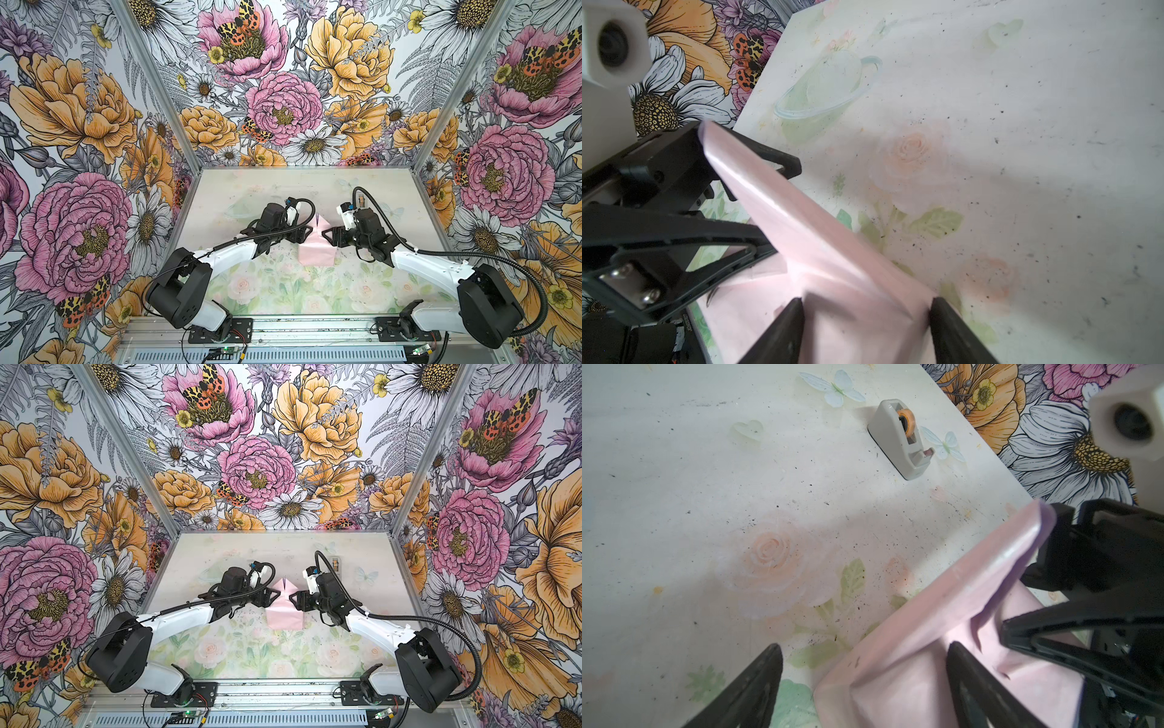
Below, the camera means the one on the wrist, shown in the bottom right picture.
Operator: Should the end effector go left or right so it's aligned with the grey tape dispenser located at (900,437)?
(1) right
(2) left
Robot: 1
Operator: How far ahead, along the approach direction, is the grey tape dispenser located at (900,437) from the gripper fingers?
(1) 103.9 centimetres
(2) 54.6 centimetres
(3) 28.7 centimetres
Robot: 3
